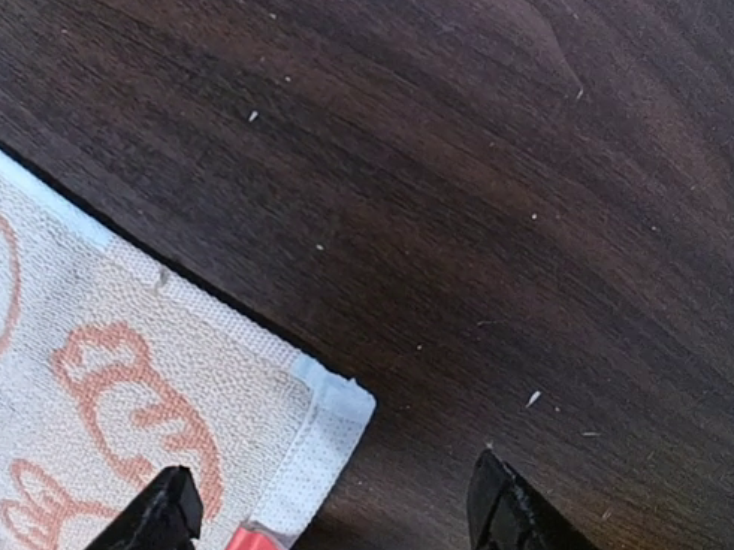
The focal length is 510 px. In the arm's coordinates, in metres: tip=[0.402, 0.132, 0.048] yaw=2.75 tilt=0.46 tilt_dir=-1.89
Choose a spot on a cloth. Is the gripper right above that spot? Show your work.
Cloth: at (32, 366)
Spot straight below the gripper: (339, 436)
Error right in the image ≈ -0.091 m
Error up in the image ≈ 0.014 m
Image right, in the arm's axes = (cos(yaw), sin(yaw)) = (cos(2.75), sin(2.75)) = (-0.924, 0.382)
Image up, in the arm's axes = (-sin(yaw), cos(yaw)) = (-0.382, -0.924)
Move = error right × image right + error up × image up = -0.091 × (-0.924, 0.382) + 0.014 × (-0.382, -0.924) = (0.079, -0.048) m
Goal = tip + move = (0.402, 0.132) + (0.079, -0.048) = (0.481, 0.084) m
Length of the move = √(0.079² + (-0.048)²) = 0.092 m
Lined up (within 0.02 m)? 0.092 ≥ 0.02, so no
